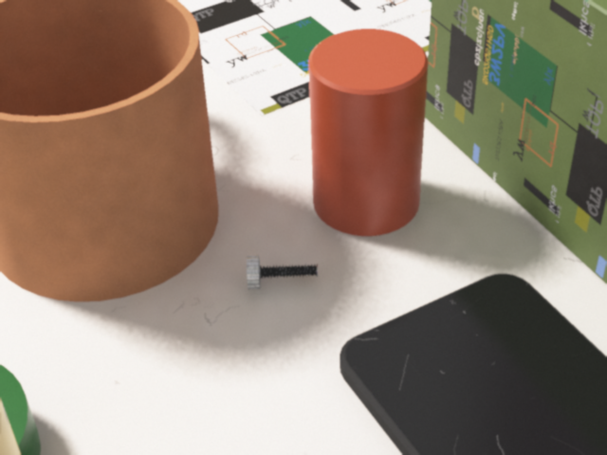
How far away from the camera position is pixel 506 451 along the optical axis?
302 millimetres

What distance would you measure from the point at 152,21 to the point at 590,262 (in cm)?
18.3

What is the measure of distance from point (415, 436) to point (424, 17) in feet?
0.850

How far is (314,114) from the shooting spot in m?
0.362

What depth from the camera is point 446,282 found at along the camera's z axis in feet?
1.202

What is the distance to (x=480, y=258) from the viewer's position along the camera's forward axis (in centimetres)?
37.5

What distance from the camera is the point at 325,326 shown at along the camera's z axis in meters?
0.352

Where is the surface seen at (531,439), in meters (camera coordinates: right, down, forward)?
(0.068, 0.063, 0.305)

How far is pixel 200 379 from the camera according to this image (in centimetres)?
33.6

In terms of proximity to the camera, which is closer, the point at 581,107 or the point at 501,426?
the point at 501,426

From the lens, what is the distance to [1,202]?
34.1cm

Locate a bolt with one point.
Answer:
(272,271)

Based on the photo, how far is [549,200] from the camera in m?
0.376

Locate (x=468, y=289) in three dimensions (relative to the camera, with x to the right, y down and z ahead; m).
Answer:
(0.057, 0.021, 0.352)

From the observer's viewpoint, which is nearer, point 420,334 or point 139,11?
point 420,334

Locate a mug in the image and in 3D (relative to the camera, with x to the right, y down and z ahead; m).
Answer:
[108,165], at (-0.063, -0.020, 0.327)

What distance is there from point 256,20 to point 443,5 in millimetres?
136

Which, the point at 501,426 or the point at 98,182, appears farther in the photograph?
the point at 98,182
